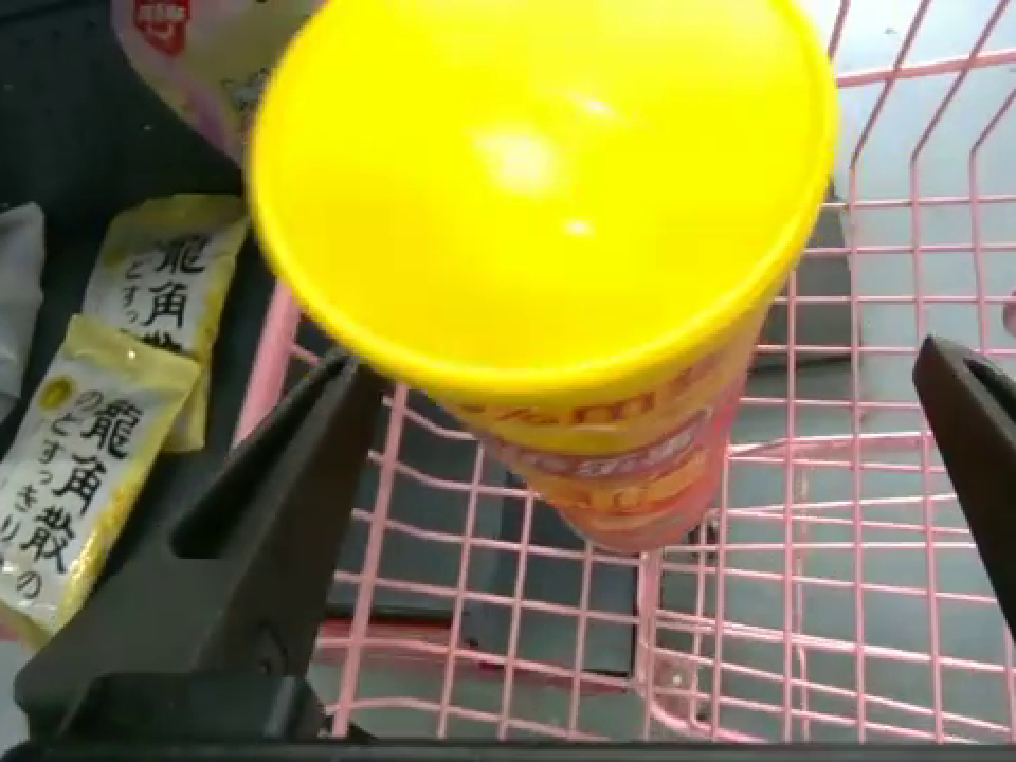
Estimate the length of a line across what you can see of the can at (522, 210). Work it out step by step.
Real size ≈ 6.7 cm
Opposite edges: (258, 113), (771, 301)
Size in the image = √((771 − 258)² + (301 − 113)²) = 546 px
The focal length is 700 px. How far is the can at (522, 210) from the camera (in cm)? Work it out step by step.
Depth = focal length × real size / size in the image = 700 × 6.7 / 546 = 8.6 cm
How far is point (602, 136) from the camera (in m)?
0.082
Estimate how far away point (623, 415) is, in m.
0.091
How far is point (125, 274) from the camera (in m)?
0.501
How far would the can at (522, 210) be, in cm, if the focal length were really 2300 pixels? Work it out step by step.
Depth = focal length × real size / size in the image = 2300 × 6.7 / 546 = 28.2 cm
